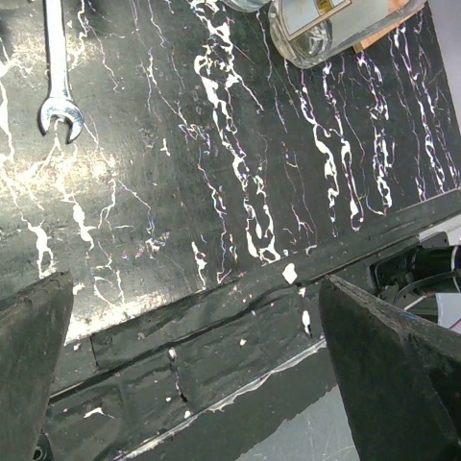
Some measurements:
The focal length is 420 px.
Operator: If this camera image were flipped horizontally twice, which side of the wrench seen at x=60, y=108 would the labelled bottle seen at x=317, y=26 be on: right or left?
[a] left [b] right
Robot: b
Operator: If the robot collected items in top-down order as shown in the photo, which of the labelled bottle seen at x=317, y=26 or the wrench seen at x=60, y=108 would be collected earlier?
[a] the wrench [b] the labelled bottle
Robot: b
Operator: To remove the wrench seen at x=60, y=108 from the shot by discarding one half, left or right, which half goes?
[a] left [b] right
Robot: a
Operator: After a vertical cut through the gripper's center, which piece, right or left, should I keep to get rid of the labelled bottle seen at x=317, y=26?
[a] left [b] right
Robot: a
